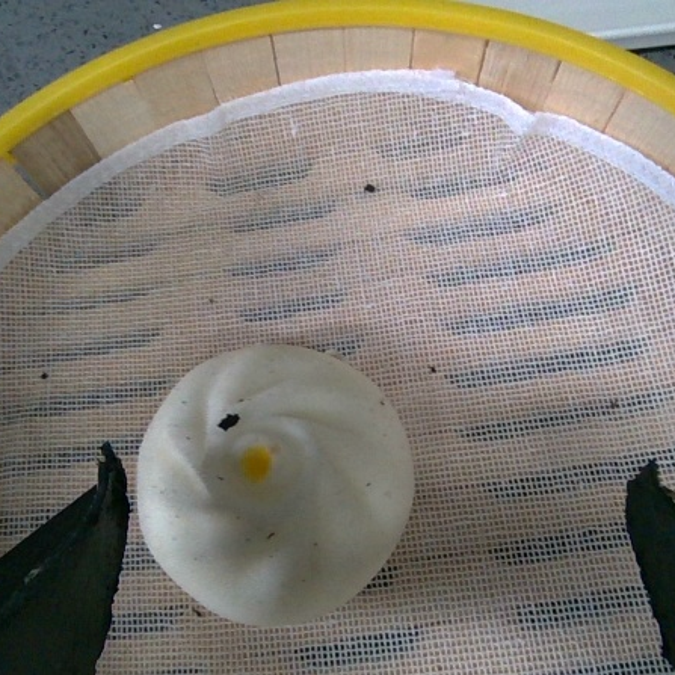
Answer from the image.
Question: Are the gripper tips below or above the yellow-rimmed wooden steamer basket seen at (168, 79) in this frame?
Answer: Below

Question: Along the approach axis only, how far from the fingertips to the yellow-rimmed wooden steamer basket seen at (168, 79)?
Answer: ~0.088m

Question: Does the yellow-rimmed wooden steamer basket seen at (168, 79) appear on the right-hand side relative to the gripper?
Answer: No

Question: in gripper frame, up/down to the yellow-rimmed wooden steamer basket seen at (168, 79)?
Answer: Up 0.058m

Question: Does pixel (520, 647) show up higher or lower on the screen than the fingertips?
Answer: Lower

